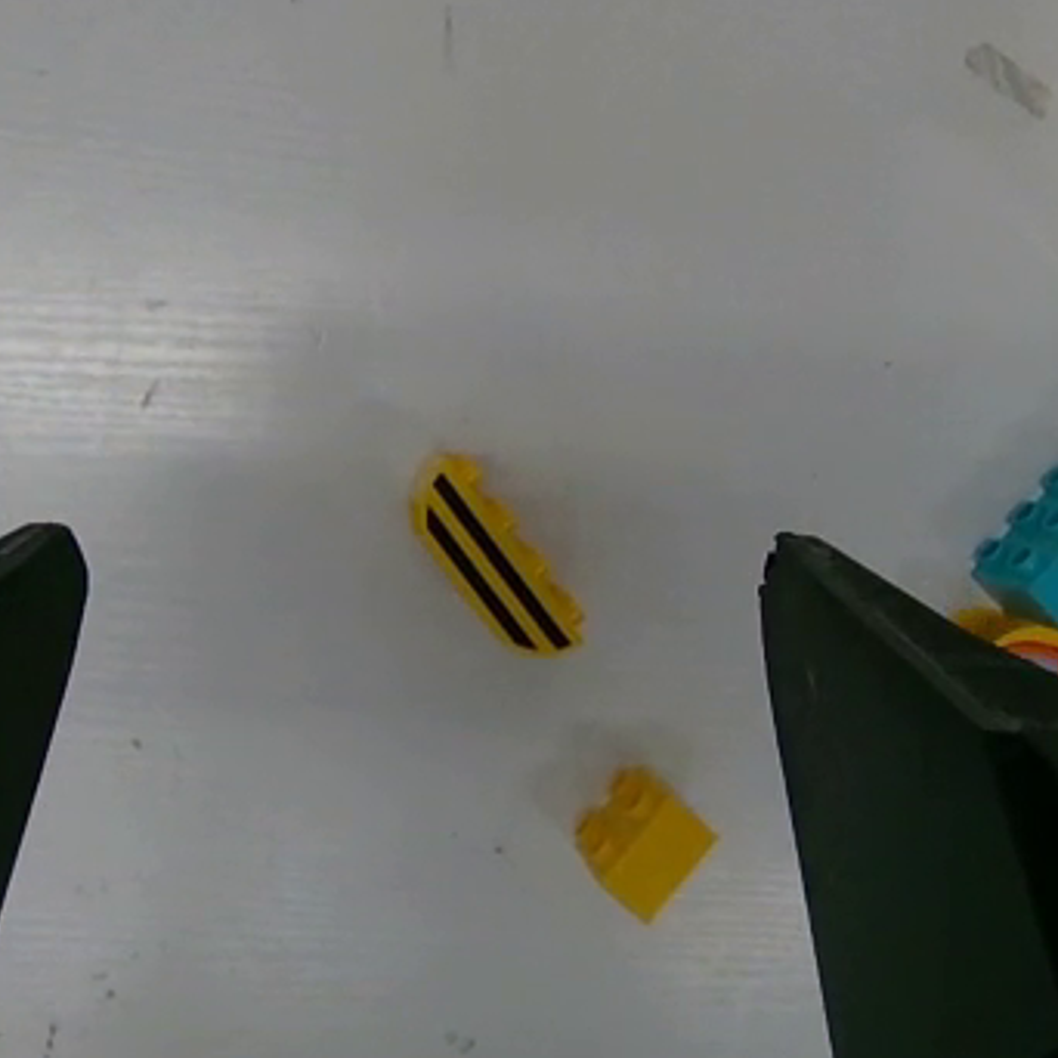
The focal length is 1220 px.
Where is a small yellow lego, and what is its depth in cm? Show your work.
Pixel: (641, 842)
Opposite edges: (600, 883), (679, 800)
Size in the image = √((679 − 600)² + (883 − 800)²) = 115 px
Actual size ≈ 3.1 cm
Depth = focal length × actual size / size in the image = 1220 × 3.1 / 115 = 32.9 cm
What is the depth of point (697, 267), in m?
0.36
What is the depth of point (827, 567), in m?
0.12
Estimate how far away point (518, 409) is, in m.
0.35
